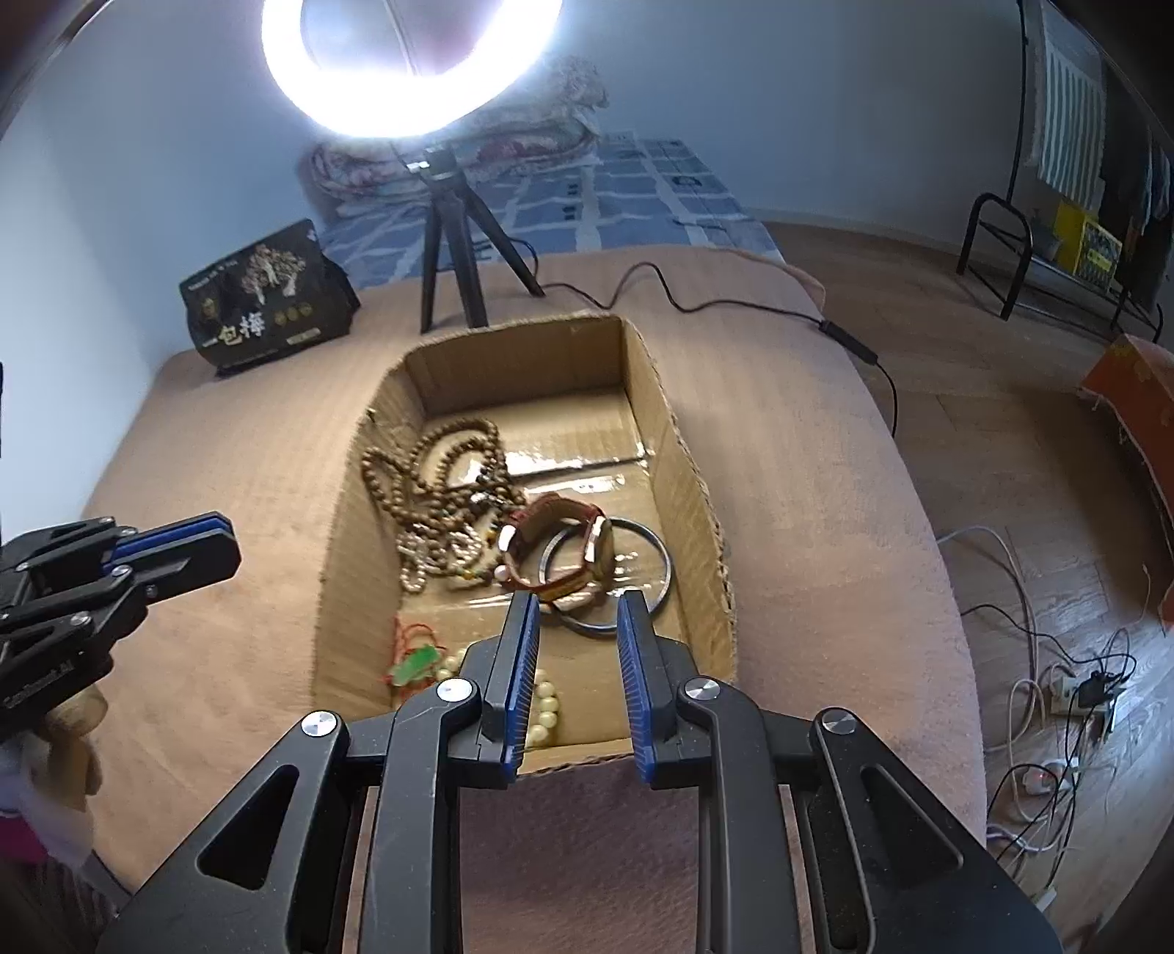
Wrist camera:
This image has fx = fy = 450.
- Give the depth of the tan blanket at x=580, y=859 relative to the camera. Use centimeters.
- 15.3 cm.
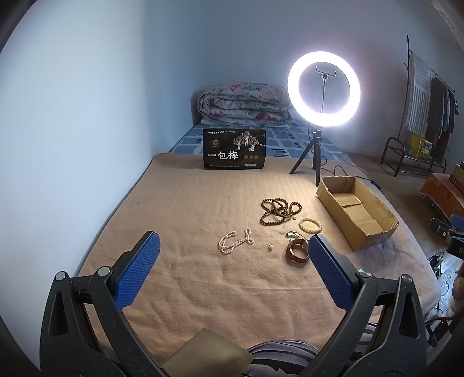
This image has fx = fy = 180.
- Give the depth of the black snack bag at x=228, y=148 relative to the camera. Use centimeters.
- 65.0 cm.
